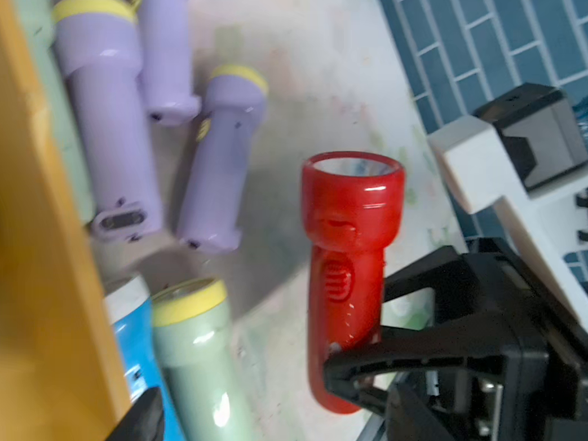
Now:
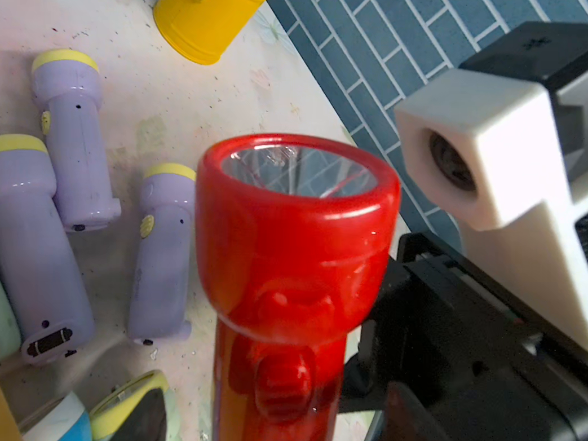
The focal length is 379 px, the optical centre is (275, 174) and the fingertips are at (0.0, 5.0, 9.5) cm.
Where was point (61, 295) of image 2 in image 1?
[137, 177]
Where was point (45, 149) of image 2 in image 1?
[136, 24]
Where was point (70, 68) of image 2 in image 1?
out of view
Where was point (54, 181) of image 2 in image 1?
[140, 61]
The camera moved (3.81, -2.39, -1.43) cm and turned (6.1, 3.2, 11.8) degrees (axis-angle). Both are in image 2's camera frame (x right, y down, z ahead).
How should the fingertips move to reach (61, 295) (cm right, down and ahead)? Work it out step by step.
Match in image 1: (137, 177)
Lens distortion: small
Without the rotation = (137, 177) rotated by (-6.1, -3.2, -11.8) degrees = (119, 249)
Disparity in x = 119 - 61 = 58 px
Pixels from centre = 119 - 275 = -156 px
Depth = (focal length · move right - pixels from centre · move ahead) / disparity = (379 · 3.81 - (-156) · (-1.43)) / 58 = (1443.99 - 223.08) / 58 = 1220.91 / 58 = 21.1 cm
Right of the camera ≈ -11.9 cm
Down from the camera ≈ 6.2 cm
Offset = (right, down, depth) - fingertips = (-11.9, 6.2, 21.1) - (0.0, 5.0, 9.5) = (-11.9, 1.2, 11.6) cm
Between the fingers? no
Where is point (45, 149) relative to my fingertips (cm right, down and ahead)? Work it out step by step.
Match in image 1: (136, 24)
Lens distortion: small, but non-square pixels can throw off triangulation
Depth by eye ≈ 23.8 cm
Right of the camera = (x - centre x) · depth / focal length = (45 - 275) · 23.8 / 379 = -14.4 cm
Down from the camera = (y - centre y) · depth / focal length = (149 - 174) · 23.8 / 379 = -1.6 cm
Offset = (right, down, depth) - fingertips = (-14.4, -1.6, 23.8) - (0.0, 5.0, 9.5) = (-14.4, -6.6, 14.3) cm
Between the fingers? no
